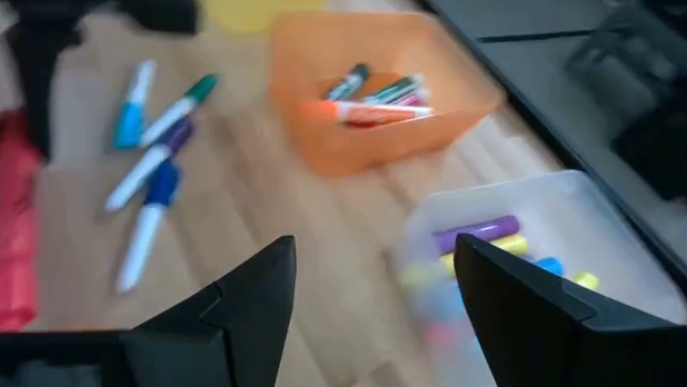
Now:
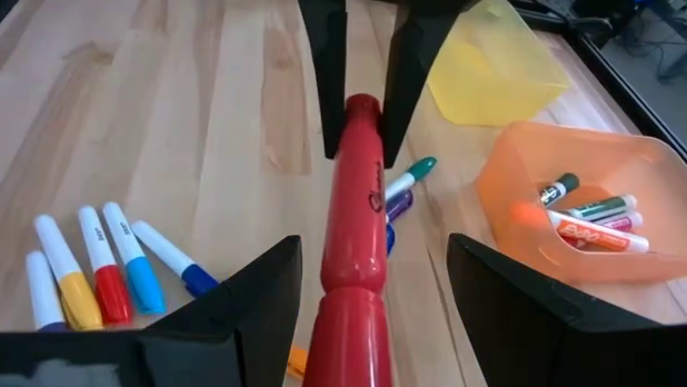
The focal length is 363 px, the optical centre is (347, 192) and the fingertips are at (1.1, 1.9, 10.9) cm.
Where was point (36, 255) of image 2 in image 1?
out of view
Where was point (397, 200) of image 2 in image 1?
[174, 130]
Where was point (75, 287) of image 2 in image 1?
out of view
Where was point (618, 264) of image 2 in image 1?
[403, 134]
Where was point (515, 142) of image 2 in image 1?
[287, 38]
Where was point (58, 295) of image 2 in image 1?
out of view
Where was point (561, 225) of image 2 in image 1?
[351, 113]
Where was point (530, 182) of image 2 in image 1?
[322, 79]
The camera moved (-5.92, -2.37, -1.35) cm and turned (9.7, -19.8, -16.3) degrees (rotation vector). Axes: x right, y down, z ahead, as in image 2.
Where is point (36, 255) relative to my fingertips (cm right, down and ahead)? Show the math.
Match in image 1: out of view, so can't triangulate
Estimated depth ~ 20.9 cm
Right of the camera ~ -18.2 cm
Down from the camera ~ 3.7 cm
From the fingertips = (right, down, depth) - fingertips = (-18.2, 3.7, 20.9) - (1.1, 1.9, 10.9) = (-19.3, 1.8, 10.0) cm
Between the fingers? no
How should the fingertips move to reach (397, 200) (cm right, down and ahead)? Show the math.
Match in image 1: (174, 130)
Lens distortion: small
Corrected for the turn = (174, 130) rotated by (-9.7, 19.8, 16.3) degrees = (325, 170)
Parallax in x = 325 - 397 = -72 px
Pixels from centre = 325 - 347 = -22 px
Depth = (focal length * move right - pixels from centre * move ahead) / parallax = (363 * (-5.92) - (-22) * (-1.35)) / (-72) = (-2148.96 - 29.7) / (-72) = -2178.66 / (-72) = 30.3 cm
Right of the camera = (x - centre x) * depth / focal length = (397 - 347) * 30.3 / 363 = 4.2 cm
Down from the camera = (y - centre y) * depth / focal length = (200 - 192) * 30.3 / 363 = 0.7 cm
From the fingertips = (right, down, depth) - fingertips = (4.2, 0.7, 30.3) - (1.1, 1.9, 10.9) = (3.1, -1.2, 19.4) cm
Between the fingers? no
